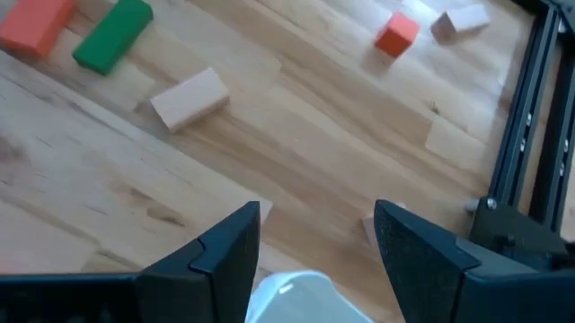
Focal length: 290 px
How should I move — left/right, up/down — so the gripper aims at the red-orange bar seen at (32, 25)? Use metres. Format: JSON Use signs: + is right and up. -> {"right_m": -0.222, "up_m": 0.077}
With respect to the gripper, is the small tan block seen at (199, 95) located on the left or on the right? Format: JSON -> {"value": "left"}
For a straight-on approach to the red-orange cube seen at (396, 37), what lateral and vertical repositioning does the gripper need first? Use metres. Format: JSON Count right and up as positive. -> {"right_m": 0.100, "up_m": 0.071}
How much approach distance remains between the fingertips and the green block seen at (104, 46)? Use metres. Format: JSON -> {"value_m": 0.169}
How far is the small tan block seen at (199, 95) beyond where the jaws currently end, along the gripper axis? Use metres. Format: JSON -> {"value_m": 0.163}
